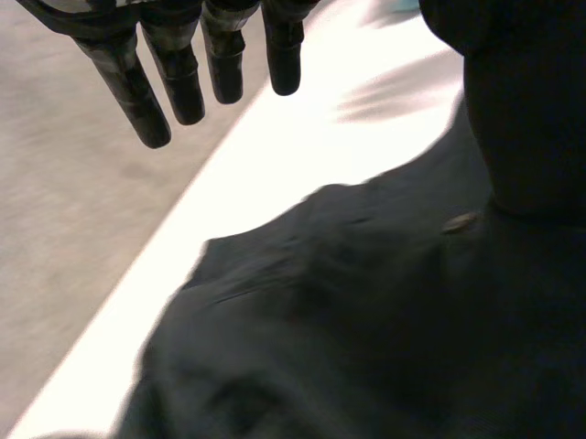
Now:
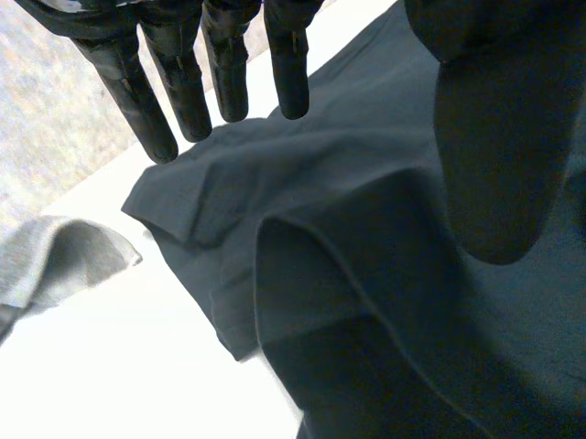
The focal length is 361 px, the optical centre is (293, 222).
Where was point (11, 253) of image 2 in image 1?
out of view
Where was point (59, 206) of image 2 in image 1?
[35, 406]
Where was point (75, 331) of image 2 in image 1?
out of view
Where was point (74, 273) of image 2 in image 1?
out of view
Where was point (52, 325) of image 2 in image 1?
out of view
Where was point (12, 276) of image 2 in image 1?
out of view
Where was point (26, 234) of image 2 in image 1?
out of view
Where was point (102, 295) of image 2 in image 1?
out of view
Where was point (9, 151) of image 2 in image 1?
out of view
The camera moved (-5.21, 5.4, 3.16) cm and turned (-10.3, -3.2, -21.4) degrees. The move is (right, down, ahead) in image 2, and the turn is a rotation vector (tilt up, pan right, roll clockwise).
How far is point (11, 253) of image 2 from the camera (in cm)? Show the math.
Same point in image 1: out of view, so can't triangulate
Depth by eye ≈ 34.3 cm
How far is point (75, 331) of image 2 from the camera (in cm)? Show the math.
Same point in image 1: out of view, so can't triangulate
Depth by eye ≈ 31.8 cm
